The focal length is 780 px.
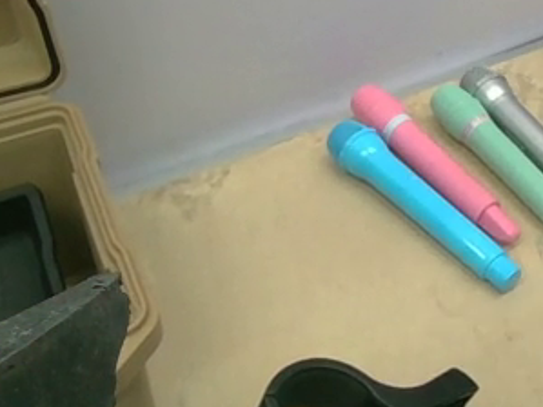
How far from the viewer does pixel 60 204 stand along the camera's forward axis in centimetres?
61.7

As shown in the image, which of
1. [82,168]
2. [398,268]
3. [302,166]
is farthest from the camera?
[302,166]

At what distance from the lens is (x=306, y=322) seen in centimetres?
65.2

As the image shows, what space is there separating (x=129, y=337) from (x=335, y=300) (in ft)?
0.86

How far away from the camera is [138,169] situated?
0.79 meters

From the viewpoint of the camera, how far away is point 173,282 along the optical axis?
693 millimetres

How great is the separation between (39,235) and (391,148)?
342 mm

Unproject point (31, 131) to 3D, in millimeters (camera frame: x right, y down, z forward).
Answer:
(-166, -51, 584)

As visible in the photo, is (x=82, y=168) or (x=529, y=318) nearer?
(x=82, y=168)

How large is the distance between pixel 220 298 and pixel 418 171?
22.6 cm

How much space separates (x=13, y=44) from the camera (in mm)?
594

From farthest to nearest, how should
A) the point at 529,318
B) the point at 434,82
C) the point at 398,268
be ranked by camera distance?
1. the point at 434,82
2. the point at 398,268
3. the point at 529,318

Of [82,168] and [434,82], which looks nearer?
[82,168]

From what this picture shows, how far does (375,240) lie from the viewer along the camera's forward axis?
71.0cm

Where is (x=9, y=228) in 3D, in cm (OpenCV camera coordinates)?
(-18.8, 1.7, 61.3)

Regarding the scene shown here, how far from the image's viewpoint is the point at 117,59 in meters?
0.70

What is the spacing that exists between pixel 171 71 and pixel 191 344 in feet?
0.82

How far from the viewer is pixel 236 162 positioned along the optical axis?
2.621 feet

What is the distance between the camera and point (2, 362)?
0.351 ft

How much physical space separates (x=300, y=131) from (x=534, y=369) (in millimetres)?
355

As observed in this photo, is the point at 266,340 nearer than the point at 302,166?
Yes

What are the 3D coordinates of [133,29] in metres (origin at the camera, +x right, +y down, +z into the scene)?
(-0.114, -0.148, 0.687)

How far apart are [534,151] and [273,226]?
267 mm
